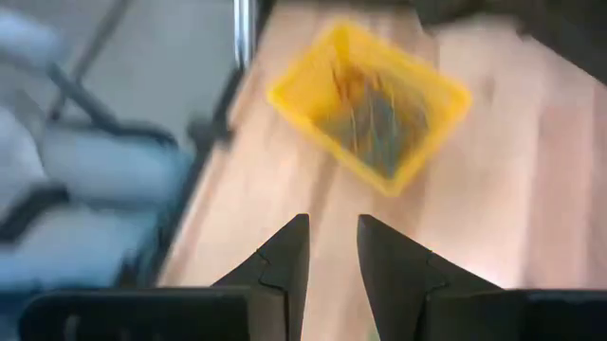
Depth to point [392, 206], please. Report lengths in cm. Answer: Depth: 29.7 centimetres.
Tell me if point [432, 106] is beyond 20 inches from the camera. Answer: No.
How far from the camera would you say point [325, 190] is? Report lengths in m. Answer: Approximately 0.315 metres.
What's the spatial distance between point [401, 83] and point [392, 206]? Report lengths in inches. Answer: That's roughly 4.5 inches.
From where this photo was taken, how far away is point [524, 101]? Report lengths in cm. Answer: Point [524, 101] sits about 30.8 centimetres away.
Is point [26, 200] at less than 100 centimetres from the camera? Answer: Yes.
